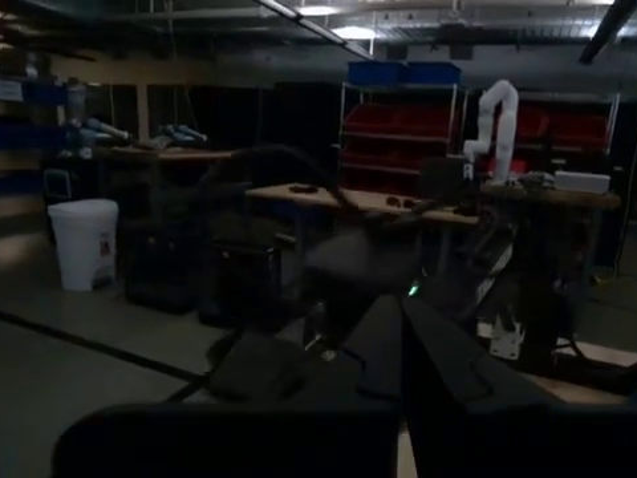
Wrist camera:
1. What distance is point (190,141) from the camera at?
That's 13.6 ft.
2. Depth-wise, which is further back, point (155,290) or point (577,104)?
It's point (577,104).
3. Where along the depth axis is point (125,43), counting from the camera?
18.1 ft or so.
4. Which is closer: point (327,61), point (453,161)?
Point (453,161) is closest.
